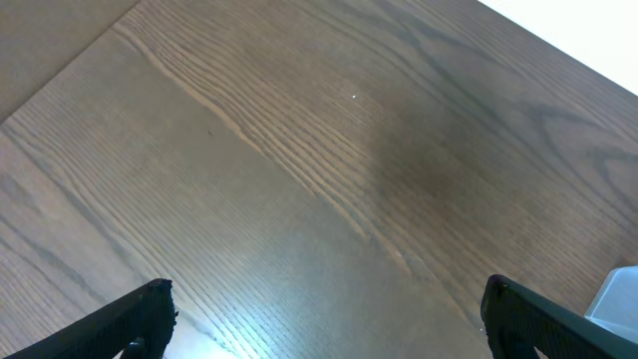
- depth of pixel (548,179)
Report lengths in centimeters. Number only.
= 38.0
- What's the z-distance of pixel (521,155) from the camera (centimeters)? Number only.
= 38.8
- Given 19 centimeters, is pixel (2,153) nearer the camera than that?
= nope
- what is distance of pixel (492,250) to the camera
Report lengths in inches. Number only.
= 14.2
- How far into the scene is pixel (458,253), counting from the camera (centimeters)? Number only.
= 36.0
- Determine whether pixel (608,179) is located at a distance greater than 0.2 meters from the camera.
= yep
